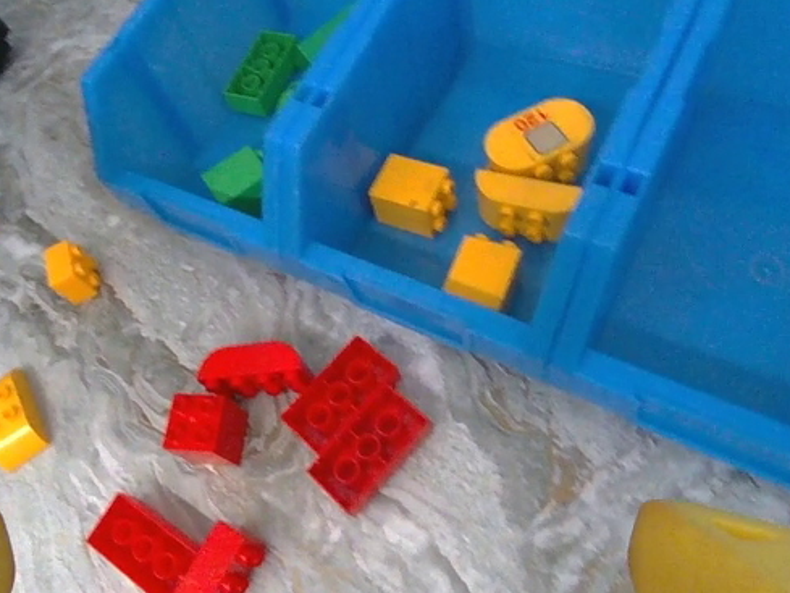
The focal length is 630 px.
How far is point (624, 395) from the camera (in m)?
0.276
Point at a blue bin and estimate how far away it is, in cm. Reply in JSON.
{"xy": [674, 307], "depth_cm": 33.7}
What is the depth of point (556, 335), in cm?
28.0
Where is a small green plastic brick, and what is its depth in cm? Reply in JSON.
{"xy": [254, 92], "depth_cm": 46.6}
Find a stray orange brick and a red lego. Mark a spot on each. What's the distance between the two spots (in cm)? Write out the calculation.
Stray orange brick: at (75, 278), depth: about 42.5 cm
Red lego: at (357, 369), depth: about 35.2 cm
Offset in the image plane: about 19.3 cm
Depth offset = 42.5 - 35.2 = 7.3 cm
Total distance = sqrt(offset in the image plane^2 + depth offset^2) = sqrt(19.3^2 + 7.3^2) = 20.6 cm
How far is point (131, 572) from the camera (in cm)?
33.4
